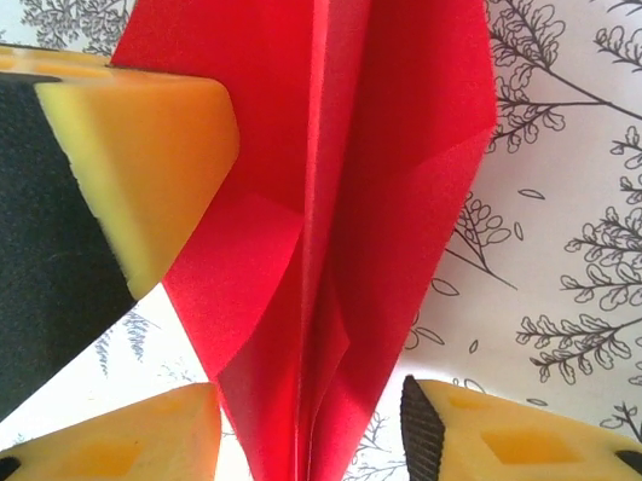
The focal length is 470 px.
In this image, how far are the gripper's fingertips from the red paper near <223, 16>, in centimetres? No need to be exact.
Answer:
The gap between the jaw tips and the red paper near <223, 16> is about 8 centimetres.
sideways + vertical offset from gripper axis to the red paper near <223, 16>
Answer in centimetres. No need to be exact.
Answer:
The in-plane displacement from the gripper axis to the red paper near <223, 16> amounts to 2 centimetres left and 7 centimetres up.
